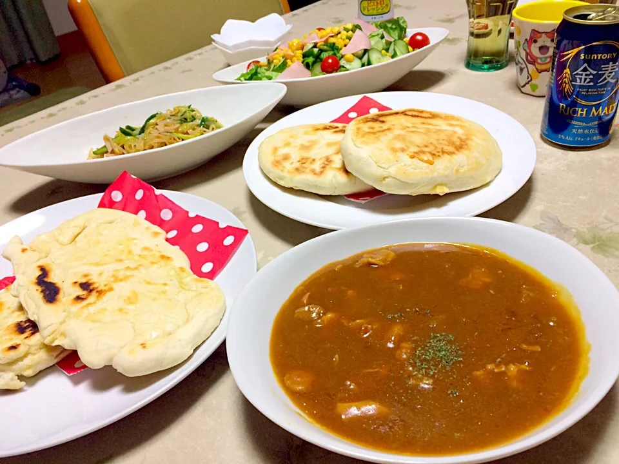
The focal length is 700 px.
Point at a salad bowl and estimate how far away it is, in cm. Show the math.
Pixel: (348, 78)
Opposite edges: (213, 78), (447, 35)
Size in pixels = √((447 − 213)² + (78 − 35)²) = 238 px
Physical size ≈ 25.9 cm
Distance from the camera = focal length × physical size ÷ size in pixels = 700 × 25.9 ÷ 238 = 76.2 cm
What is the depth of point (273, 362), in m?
0.448
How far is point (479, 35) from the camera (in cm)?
81.3
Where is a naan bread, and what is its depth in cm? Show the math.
Pixel: (420, 153)
Opposite edges: (342, 146), (501, 158)
Size in pixels = √((501 − 342)² + (158 − 146)²) = 159 px
Physical size ≈ 13.1 cm
Distance from the camera = focal length × physical size ÷ size in pixels = 700 × 13.1 ÷ 159 = 57.7 cm
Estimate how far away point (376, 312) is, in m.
0.471
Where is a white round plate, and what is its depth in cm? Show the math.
Pixel: (398, 205)
Opposite edges: (248, 184), (534, 151)
Size in pixels = √((534 − 248)² + (184 − 151)²) = 288 px
Physical size ≈ 24.3 cm
Distance from the camera = focal length × physical size ÷ size in pixels = 700 × 24.3 ÷ 288 = 59.1 cm
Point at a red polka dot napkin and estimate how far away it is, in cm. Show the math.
Pixel: (177, 224)
Opposite edges: (111, 184), (231, 256)
Size in pixels = √((231 − 111)² + (256 − 184)²) = 140 px
Physical size ≈ 11.7 cm
Distance from the camera = focal length × physical size ÷ size in pixels = 700 × 11.7 ÷ 140 = 58.5 cm
